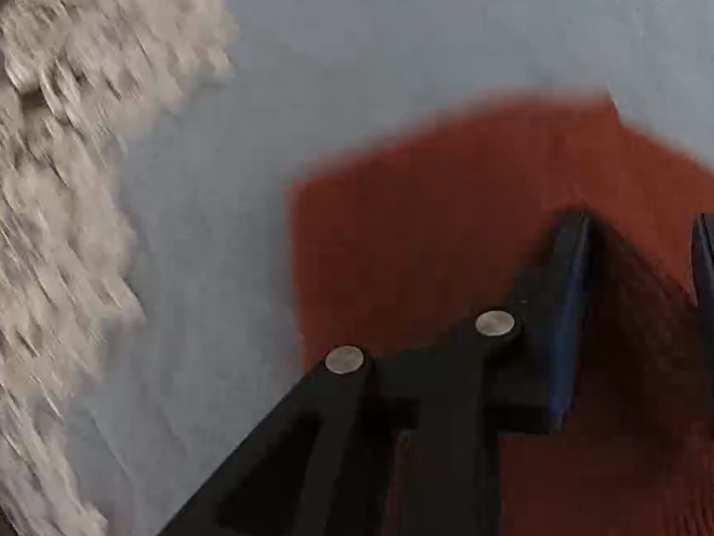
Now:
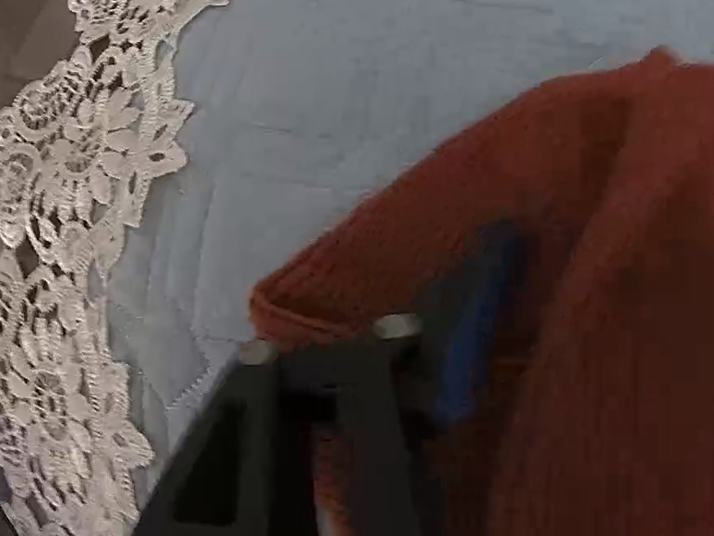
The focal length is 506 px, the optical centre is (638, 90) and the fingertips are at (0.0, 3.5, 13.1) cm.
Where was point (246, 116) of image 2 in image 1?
[282, 54]
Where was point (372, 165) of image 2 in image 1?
[385, 124]
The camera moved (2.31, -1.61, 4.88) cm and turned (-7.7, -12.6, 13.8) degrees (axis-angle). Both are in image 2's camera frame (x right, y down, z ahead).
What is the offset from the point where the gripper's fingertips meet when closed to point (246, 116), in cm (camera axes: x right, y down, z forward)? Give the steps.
Match in image 1: (282, 54)
Lens distortion: too large to triangulate
Depth ≈ 11.3 cm
Right of the camera ≈ -11.3 cm
Down from the camera ≈ 0.7 cm
Offset = (right, down, depth) - fingertips = (-11.3, 0.7, 11.3) - (0.0, 3.5, 13.1) = (-11.3, -2.8, -1.8) cm
If I closed now, would that point be between the fingertips? no
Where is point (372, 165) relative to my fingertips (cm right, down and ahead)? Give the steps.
Match in image 1: (385, 124)
Lens distortion: significant, but it mostly cancels in the depth
With the camera's turn undone = (385, 124) rotated by (7.7, 12.6, -13.8) degrees = (518, 98)
Shift in x = 518 - 372 = 146 px
Pixels from centre = 518 - 638 = -120 px
Depth = (focal length * move right - pixels from centre * move ahead) / shift = (506 * 2.31 - (-120) * 4.88) / 146 = (1168.86 - (-585.6)) / 146 = 1754.46 / 146 = 12.0 cm
Right of the camera ≈ -7.0 cm
Down from the camera ≈ 2.0 cm
Offset = (right, down, depth) - fingertips = (-7.0, 2.0, 12.0) - (0.0, 3.5, 13.1) = (-7.0, -1.5, -1.1) cm
If I closed now, would that point be between the fingertips? no
